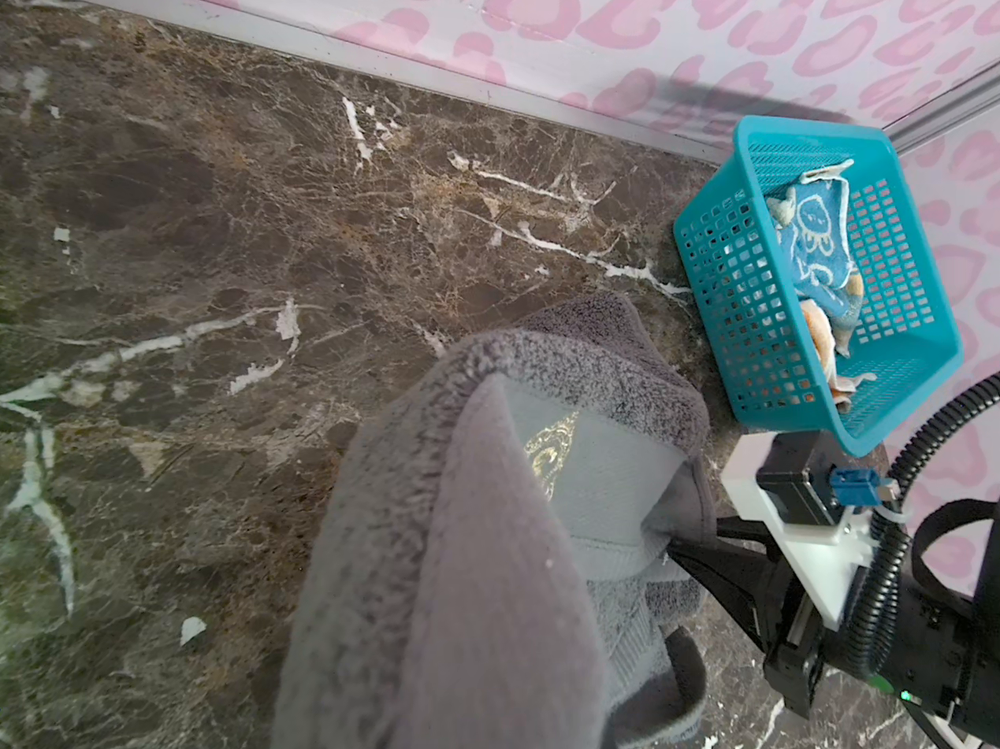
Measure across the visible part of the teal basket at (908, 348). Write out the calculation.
True span ~ 26.4 cm
Edge pixels: (760, 117), (872, 449)
Apparent span = sqrt((872 - 760)**2 + (449 - 117)**2) = 350 px
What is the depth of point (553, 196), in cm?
42.3
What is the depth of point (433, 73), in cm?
38.1
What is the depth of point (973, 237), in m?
0.65
